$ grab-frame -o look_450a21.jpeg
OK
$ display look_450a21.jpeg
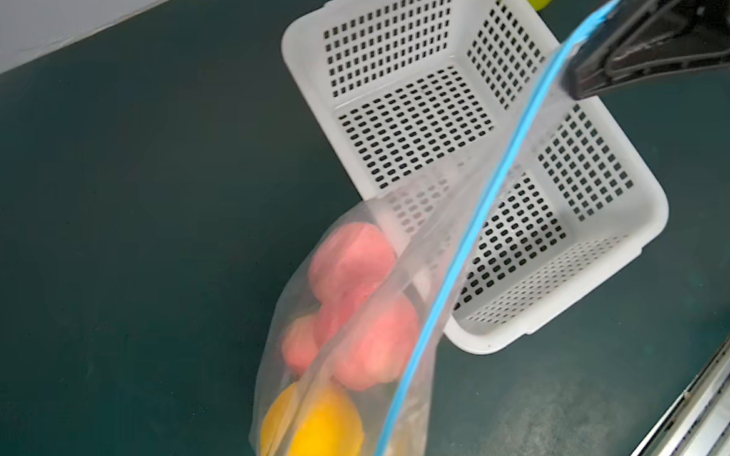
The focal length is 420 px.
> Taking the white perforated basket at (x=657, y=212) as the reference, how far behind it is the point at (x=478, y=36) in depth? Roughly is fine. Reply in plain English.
The point at (x=478, y=36) sits 13cm further back.
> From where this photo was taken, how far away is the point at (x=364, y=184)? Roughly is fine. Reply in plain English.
It's about 37cm away.
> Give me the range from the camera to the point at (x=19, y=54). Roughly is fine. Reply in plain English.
Depth: 50cm.
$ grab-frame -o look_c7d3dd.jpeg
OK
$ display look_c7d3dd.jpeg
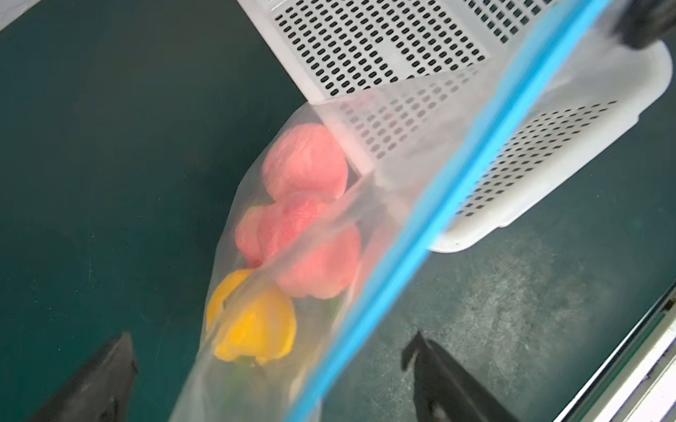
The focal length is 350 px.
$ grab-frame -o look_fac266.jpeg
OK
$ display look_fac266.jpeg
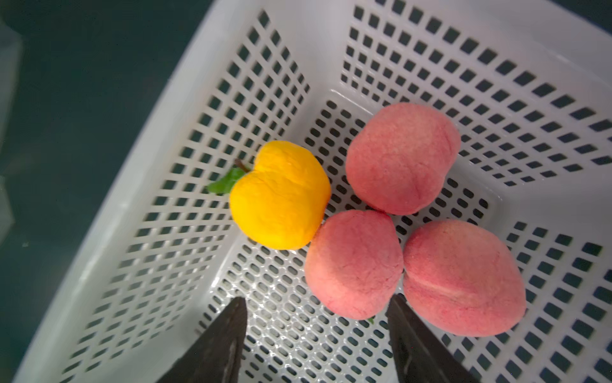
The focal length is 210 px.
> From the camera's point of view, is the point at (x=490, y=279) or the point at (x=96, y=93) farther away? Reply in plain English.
It would be the point at (x=96, y=93).
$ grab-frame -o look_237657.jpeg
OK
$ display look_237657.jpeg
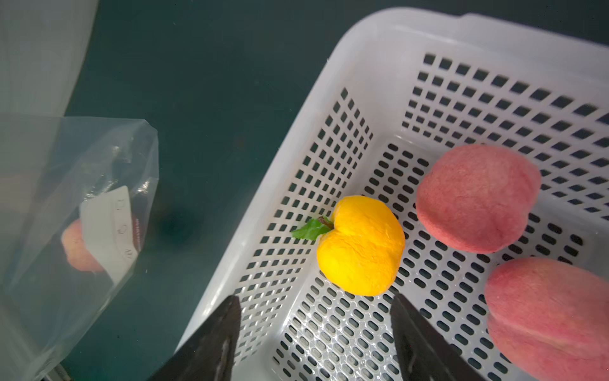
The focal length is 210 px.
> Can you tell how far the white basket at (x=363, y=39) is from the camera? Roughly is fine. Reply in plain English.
14cm, roughly.
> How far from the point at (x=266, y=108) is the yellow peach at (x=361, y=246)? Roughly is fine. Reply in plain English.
About 21cm apart.
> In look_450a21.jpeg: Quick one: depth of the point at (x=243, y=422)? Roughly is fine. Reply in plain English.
I'd estimate 40cm.
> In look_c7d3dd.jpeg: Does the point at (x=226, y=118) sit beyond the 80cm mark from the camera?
No
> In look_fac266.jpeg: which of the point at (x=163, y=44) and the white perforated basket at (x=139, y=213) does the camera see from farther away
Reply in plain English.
The point at (x=163, y=44) is further.
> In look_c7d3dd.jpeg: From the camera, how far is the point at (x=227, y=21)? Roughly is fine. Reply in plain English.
Its depth is about 39cm.
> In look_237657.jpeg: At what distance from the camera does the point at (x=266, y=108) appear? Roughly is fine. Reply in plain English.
About 28cm.
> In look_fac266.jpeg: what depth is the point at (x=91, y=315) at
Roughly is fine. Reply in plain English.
13cm from the camera.
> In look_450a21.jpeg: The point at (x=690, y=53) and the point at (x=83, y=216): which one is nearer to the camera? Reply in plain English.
the point at (x=690, y=53)
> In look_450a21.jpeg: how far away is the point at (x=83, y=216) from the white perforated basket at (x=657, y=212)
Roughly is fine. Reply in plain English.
That's roughly 56cm.
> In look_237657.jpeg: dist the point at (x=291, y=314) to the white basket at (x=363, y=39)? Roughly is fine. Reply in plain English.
Roughly 25cm in a straight line.
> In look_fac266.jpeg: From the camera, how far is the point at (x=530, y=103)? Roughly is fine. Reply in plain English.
Estimated at 12cm.
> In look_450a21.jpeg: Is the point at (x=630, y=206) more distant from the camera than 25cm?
Yes
